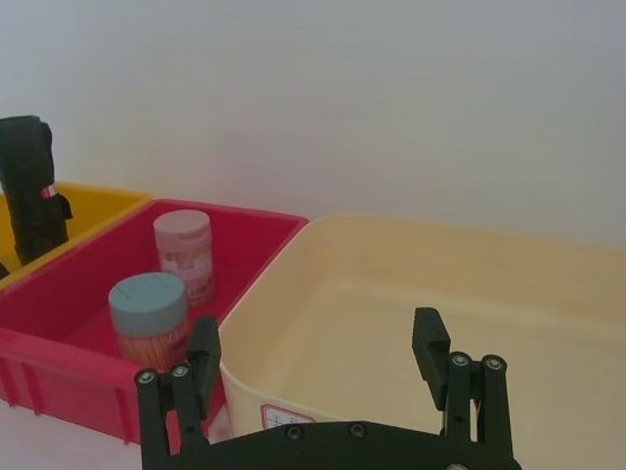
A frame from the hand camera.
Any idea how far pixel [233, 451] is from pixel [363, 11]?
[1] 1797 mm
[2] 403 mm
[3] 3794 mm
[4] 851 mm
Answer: [2]
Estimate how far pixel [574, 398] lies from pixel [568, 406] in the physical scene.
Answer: 10 mm.
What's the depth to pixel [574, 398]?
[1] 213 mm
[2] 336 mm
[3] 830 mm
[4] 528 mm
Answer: [2]
